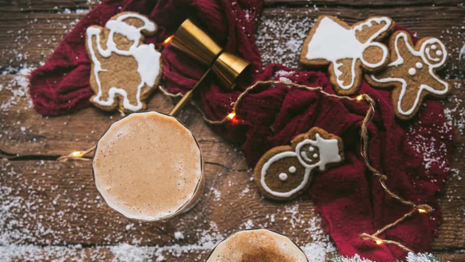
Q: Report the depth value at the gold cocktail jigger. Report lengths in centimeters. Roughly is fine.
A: 35 centimeters.
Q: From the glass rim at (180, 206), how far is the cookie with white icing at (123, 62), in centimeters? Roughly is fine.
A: 13 centimeters.
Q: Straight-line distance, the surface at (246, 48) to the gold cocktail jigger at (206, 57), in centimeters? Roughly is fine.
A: 3 centimeters.
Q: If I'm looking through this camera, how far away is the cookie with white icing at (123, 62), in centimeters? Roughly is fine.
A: 36 centimeters.
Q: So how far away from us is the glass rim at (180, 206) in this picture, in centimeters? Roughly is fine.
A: 31 centimeters.
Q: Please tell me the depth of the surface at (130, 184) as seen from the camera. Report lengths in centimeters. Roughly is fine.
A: 32 centimeters.
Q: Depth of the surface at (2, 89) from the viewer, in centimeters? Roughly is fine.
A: 37 centimeters.
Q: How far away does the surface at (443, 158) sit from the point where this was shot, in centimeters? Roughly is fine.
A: 35 centimeters.
